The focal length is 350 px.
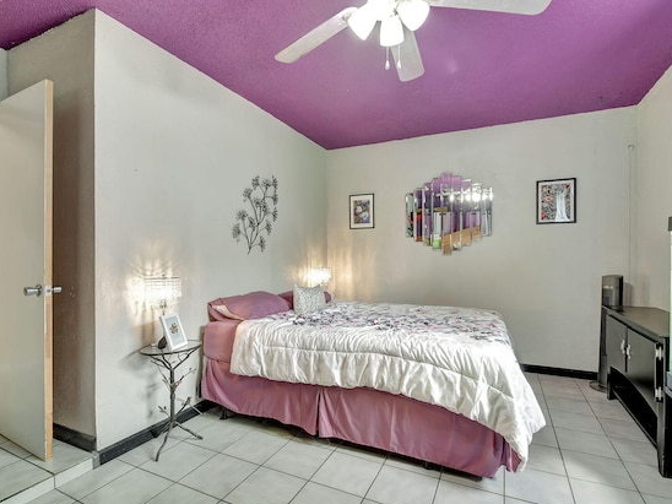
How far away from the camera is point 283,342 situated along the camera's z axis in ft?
8.06

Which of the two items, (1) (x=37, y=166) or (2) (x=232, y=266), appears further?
(2) (x=232, y=266)

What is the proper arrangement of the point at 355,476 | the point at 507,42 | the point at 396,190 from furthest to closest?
the point at 396,190, the point at 507,42, the point at 355,476

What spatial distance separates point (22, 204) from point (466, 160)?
3.97 m

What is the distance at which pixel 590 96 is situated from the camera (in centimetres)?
319

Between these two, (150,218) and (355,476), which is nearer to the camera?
(355,476)

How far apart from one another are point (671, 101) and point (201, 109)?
11.9ft

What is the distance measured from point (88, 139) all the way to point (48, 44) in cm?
79

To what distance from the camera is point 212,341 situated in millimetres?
2719

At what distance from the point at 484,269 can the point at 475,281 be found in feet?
0.57

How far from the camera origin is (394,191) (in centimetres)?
445

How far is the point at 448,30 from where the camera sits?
2217 mm

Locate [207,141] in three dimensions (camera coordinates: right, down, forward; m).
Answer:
(-1.05, -0.91, 2.90)

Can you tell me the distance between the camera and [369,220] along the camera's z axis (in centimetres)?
458

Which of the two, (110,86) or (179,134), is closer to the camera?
(110,86)

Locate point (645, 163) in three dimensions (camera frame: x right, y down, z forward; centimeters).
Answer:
(281, -80, 320)

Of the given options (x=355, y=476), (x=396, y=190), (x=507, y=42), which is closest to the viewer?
(x=355, y=476)

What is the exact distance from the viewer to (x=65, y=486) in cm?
190

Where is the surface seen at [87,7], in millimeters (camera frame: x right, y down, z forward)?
(-1474, -1448, 2105)

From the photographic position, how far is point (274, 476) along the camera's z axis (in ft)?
6.58

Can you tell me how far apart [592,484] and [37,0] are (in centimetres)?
410

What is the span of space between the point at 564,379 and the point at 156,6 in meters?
4.58

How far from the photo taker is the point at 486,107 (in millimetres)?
3447
